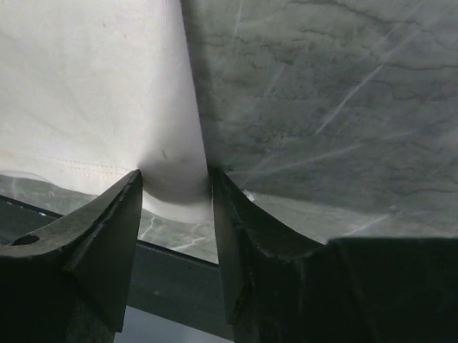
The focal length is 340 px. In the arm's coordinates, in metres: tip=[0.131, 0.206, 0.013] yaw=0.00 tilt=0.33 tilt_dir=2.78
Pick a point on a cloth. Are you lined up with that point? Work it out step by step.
Cloth: pixel (48, 74)
Going straight down, the gripper lands at: (176, 179)
Offset right in the picture ≈ -0.052 m
Offset up in the picture ≈ 0.044 m
Picture right, in the arm's axes = (cos(yaw), sin(yaw)) = (cos(0.00), sin(0.00)) = (1.000, 0.000)
Picture up, in the arm's axes = (-sin(yaw), cos(yaw)) = (0.000, 1.000)
Move = offset right · picture right + offset up · picture up = -0.052 · (1.000, 0.000) + 0.044 · (0.000, 1.000) = (-0.052, 0.044) m
Goal = tip + move = (0.131, 0.206) + (-0.052, 0.044) = (0.079, 0.250) m
Distance to move = √((-0.052)² + 0.044²) = 0.068 m
Lined up (within 0.02 m)? 0.068 ≥ 0.02, so no
